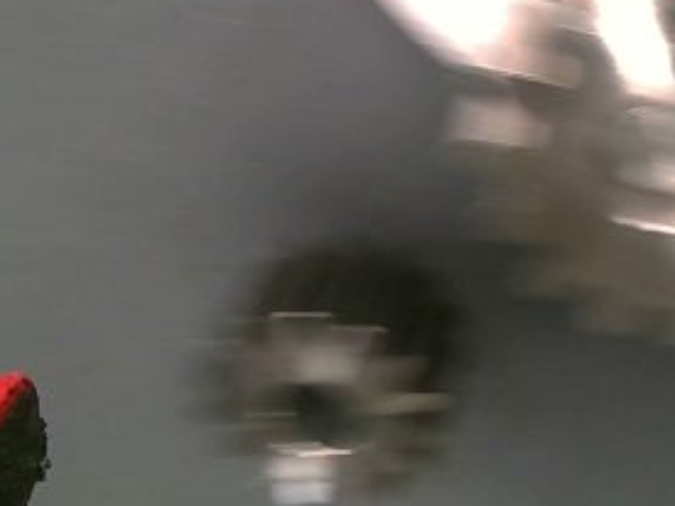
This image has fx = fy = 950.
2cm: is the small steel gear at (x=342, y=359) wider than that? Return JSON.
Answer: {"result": true}
